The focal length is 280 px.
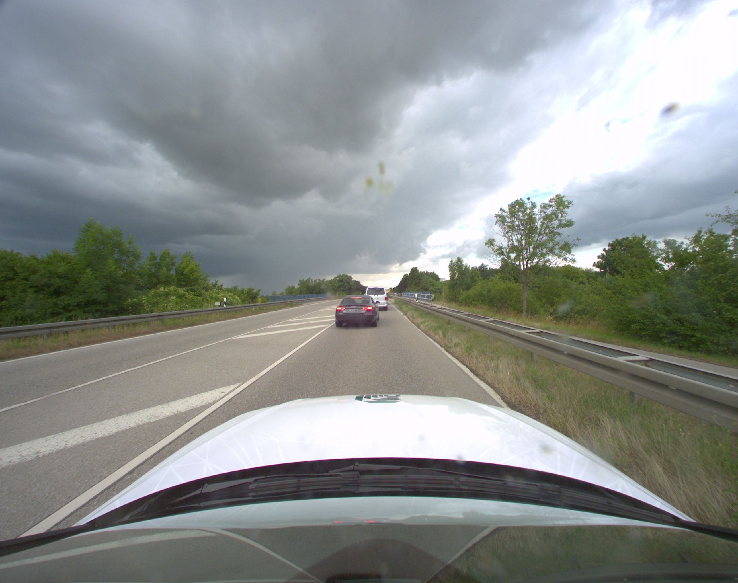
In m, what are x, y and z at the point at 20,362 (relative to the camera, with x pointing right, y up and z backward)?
(-8.20, -1.67, -6.41)

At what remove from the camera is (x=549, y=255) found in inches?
590

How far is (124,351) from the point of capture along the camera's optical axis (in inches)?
296

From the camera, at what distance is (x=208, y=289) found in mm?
23284

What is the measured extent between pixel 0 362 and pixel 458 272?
2782cm

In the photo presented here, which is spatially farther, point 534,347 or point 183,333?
point 183,333

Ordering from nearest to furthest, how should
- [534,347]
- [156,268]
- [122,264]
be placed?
1. [534,347]
2. [122,264]
3. [156,268]

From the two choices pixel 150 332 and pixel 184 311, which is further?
pixel 184 311

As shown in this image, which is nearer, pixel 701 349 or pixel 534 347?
pixel 534 347

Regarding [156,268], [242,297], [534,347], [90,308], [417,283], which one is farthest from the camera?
[417,283]

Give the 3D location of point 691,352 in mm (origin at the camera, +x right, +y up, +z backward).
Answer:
(6796, -1324, -5915)

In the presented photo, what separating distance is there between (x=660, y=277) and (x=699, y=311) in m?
1.12

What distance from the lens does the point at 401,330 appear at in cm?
1058

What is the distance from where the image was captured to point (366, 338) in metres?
8.77

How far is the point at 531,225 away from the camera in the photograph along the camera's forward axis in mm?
14519

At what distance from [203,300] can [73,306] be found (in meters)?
7.29

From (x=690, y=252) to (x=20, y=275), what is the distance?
23.8 meters

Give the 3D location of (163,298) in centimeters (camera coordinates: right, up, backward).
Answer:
(-1459, -58, -1908)

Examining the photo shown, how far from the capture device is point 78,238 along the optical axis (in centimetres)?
1321

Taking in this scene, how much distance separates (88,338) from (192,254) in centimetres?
1714

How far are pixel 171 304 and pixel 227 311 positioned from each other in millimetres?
3074

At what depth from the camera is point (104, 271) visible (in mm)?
12864

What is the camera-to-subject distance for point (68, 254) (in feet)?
44.0
